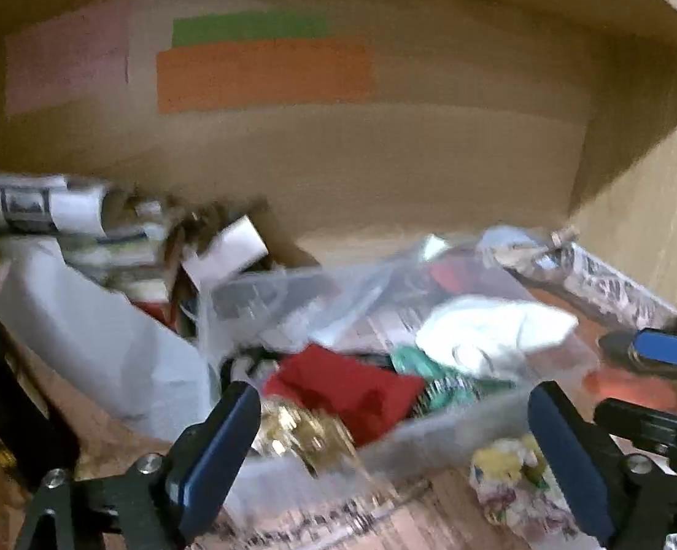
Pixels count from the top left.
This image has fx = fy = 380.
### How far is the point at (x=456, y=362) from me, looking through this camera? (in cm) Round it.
24

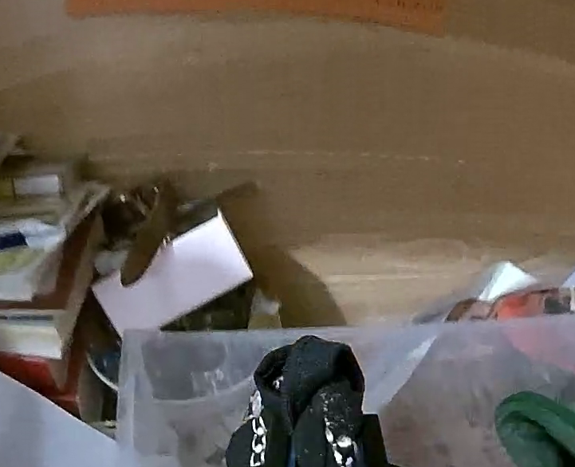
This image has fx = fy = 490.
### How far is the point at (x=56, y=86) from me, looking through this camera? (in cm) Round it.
24

